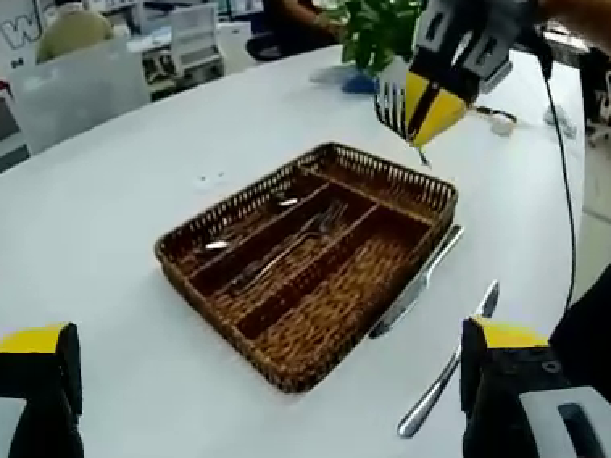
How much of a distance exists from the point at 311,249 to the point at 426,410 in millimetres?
249

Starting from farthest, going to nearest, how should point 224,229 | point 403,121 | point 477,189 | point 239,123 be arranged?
point 239,123, point 477,189, point 224,229, point 403,121

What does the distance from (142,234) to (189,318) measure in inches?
7.52

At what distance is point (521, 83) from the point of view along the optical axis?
101.7cm

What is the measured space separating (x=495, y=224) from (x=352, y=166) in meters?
0.259

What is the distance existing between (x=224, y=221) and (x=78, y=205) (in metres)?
0.333

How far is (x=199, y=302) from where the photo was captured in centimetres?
34.5

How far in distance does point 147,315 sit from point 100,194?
34.5cm

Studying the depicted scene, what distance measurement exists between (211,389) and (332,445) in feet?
0.424

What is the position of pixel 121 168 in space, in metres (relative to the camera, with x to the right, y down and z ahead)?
(-0.400, -0.125, 0.658)

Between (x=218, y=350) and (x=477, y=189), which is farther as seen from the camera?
(x=477, y=189)

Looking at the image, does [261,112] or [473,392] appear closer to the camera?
[473,392]

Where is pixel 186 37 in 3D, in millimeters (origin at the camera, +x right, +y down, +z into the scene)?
(-920, -1505, 2267)

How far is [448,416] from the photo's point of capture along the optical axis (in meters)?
0.269

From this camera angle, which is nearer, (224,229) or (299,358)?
(299,358)

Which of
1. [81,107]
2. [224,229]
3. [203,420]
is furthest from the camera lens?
[81,107]

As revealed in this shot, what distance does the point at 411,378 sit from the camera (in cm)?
30.7

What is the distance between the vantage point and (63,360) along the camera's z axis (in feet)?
0.249

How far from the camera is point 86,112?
902 mm

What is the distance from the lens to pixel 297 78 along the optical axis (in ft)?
3.523

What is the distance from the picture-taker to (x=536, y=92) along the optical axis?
93.1 cm

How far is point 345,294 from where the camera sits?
0.390 meters

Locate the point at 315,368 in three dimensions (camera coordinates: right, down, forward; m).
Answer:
(0.012, 0.126, 0.291)
